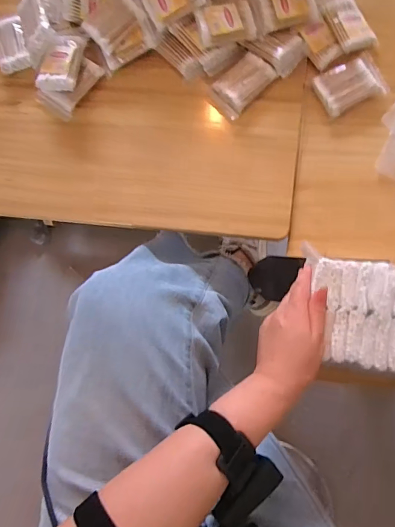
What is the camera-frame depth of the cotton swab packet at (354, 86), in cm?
54.0
